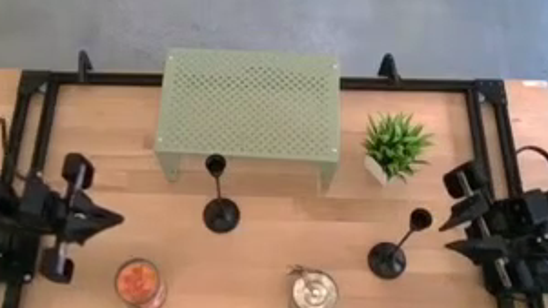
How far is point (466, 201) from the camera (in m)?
0.81
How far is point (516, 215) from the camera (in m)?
0.78
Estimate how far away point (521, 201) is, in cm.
76.5
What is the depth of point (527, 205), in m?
0.76
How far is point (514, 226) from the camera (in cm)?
79.4
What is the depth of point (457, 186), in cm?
85.5
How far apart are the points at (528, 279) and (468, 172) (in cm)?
16.8
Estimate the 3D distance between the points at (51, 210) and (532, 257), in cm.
74.1
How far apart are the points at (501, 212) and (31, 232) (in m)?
0.67
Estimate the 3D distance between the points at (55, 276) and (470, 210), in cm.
57.7
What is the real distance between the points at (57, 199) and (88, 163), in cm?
7.8
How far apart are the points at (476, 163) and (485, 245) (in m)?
0.12
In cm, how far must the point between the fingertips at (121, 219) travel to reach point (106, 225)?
2.2
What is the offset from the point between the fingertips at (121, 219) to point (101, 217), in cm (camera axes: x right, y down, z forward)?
-2.8, -0.3, -0.5
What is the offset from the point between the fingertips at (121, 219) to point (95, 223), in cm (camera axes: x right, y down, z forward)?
-3.5, 0.5, -0.8
